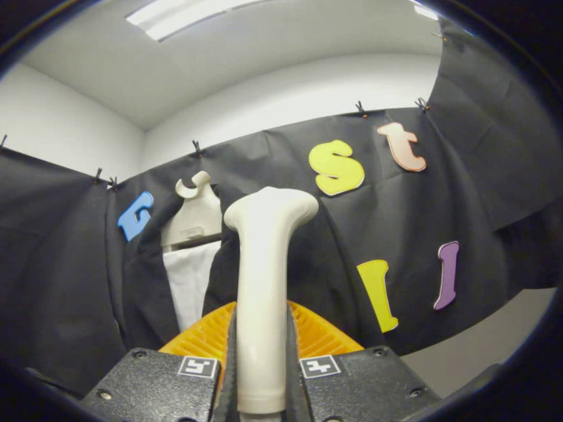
Input: From the viewpoint of this shot, is the steamer at 261,287 under 20 centimetres away?
Output: yes
Input: camera distance: the dark jacket at 147,287 less than point 435,240?
Output: yes
Input: Find the distance between point 105,240 and the camera. A rough figure will do. Don't use digits.
Output: seventy-four centimetres
Input: How far from the camera would you say point 182,360 is? A rough figure will do. Don't use digits.
Output: five centimetres
Input: How far does point 266,96 lie from the point of view of this shot? A rough figure will do. Don't use digits.
Output: one hundred thirty-one centimetres
Input: The dark jacket at 147,287 is how far from the steamer at 261,287? A rough figure will do. Don't use digits.
Output: twenty-three centimetres
Input: how far between point 416,231 and point 105,240
A rough figure will do. Don't use digits.
Output: one hundred thirty-four centimetres
